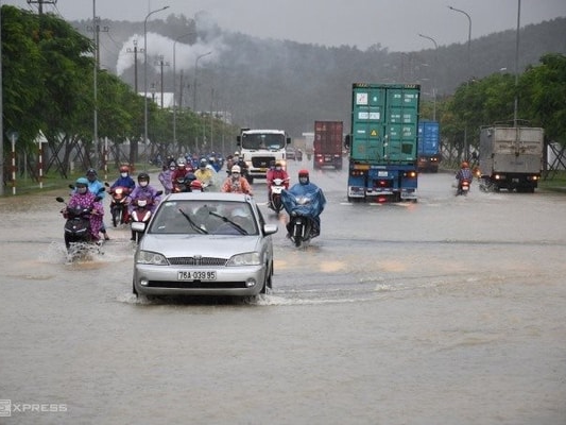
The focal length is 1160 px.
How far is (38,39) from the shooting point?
56.3 m

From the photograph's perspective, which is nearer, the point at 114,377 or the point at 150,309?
the point at 114,377

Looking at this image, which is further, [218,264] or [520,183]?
[520,183]

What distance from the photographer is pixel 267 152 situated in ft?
195

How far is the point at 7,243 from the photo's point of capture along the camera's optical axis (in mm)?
23149

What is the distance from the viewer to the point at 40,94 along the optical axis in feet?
172

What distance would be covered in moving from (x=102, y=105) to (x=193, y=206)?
54.2 m

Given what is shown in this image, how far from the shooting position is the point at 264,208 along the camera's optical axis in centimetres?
3644

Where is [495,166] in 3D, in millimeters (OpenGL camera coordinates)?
(9552, 2078, -52388)

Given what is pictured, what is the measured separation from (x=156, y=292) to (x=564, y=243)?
41.8 ft

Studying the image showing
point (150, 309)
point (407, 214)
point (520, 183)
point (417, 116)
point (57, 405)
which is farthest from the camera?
point (520, 183)

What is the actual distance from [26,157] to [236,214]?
42.8m

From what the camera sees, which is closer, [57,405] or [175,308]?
[57,405]

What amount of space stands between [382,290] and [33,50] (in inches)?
1412

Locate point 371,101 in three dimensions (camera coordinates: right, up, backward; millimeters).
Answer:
(3222, 4056, -42567)

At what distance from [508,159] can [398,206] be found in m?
14.8

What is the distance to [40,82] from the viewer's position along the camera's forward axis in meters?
51.3

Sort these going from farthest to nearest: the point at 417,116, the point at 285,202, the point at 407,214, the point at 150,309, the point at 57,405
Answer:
the point at 417,116 > the point at 407,214 > the point at 285,202 > the point at 150,309 > the point at 57,405

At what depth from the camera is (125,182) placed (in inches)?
1098

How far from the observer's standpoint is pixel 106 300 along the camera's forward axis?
14.6 metres

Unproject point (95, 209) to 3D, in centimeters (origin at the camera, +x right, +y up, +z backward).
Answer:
(-332, 5, -2056)

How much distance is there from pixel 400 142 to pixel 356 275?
2478 centimetres

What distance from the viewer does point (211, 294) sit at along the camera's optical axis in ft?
47.3
